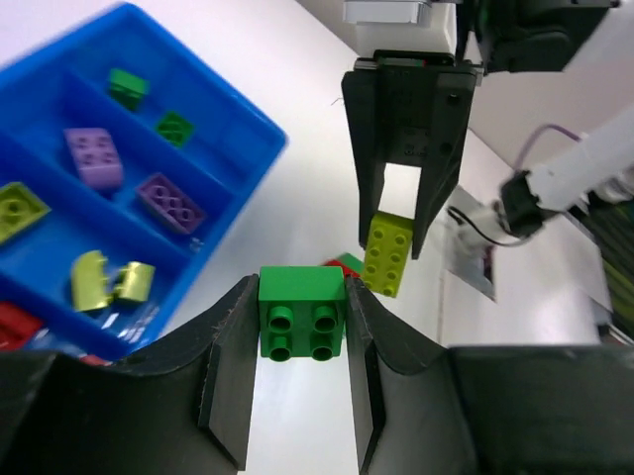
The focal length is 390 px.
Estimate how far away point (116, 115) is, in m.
0.35
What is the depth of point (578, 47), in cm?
28.7
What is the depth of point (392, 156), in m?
0.30
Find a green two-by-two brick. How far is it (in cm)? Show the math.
Location: (302, 315)
Opposite edges: (302, 266), (302, 356)
Span in pixels = 356 - 266 = 90 px
Physical span: about 3.4 cm
Distance from the camera = focal length * physical span / span in pixels = 390 * 3.4 / 90 = 14.7 cm
